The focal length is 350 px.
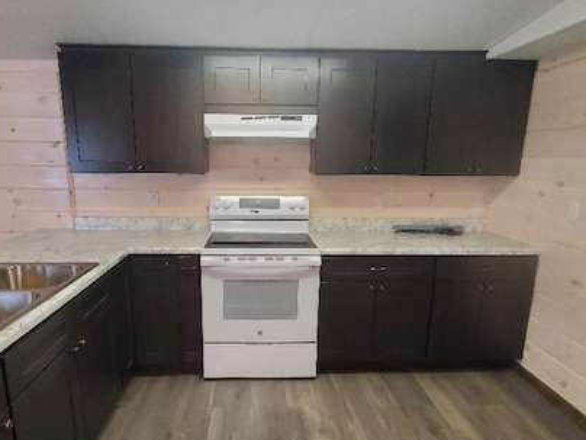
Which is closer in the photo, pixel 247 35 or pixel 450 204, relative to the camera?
pixel 247 35

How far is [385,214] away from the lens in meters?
2.97

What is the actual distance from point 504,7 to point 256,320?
228 cm

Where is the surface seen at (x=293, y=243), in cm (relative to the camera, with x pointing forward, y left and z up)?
(251, 1, -17)

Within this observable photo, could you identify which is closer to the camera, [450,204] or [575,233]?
[575,233]

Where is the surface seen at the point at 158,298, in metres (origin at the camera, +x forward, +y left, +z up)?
(2.27, 0.93, -0.54)

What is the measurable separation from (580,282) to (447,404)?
1.09m

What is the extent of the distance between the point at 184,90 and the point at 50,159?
4.01ft

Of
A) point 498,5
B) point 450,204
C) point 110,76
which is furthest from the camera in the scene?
point 450,204

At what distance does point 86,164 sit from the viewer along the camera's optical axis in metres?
2.35

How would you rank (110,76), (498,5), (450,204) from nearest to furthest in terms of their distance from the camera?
(498,5)
(110,76)
(450,204)

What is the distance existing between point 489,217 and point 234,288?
2.18 meters

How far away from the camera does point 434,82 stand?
2.56 m

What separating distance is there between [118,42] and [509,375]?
360 cm

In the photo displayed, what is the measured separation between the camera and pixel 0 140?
2.45m

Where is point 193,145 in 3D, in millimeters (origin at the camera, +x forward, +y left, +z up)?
(2400, 716, 519)

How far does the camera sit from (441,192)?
3.00 m

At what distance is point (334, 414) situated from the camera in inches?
83.8

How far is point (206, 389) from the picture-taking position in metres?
2.27

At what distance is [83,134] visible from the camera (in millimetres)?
2309

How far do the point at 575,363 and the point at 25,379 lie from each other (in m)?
2.91

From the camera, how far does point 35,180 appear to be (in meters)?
2.54

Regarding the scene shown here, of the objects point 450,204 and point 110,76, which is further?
point 450,204
